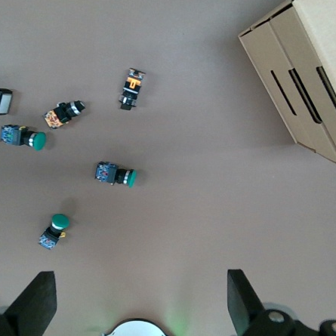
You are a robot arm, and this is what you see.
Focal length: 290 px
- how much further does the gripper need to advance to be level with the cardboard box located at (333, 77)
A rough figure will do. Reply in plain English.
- For the fingertips to be even with the cardboard box located at (333, 77), the arm must advance 0.17 meters.
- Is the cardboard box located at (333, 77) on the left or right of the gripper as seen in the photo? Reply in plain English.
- To center on the cardboard box located at (333, 77), the arm must translate right.
